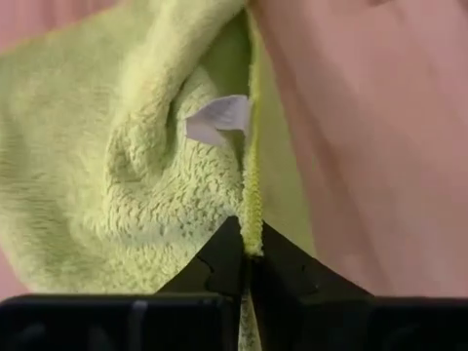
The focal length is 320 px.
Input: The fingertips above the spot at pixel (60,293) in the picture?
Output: yes
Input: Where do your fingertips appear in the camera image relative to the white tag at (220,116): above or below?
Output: below
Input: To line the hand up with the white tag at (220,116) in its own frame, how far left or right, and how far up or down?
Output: left: 10 mm and up: 31 mm
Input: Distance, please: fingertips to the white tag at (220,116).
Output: roughly 70 mm
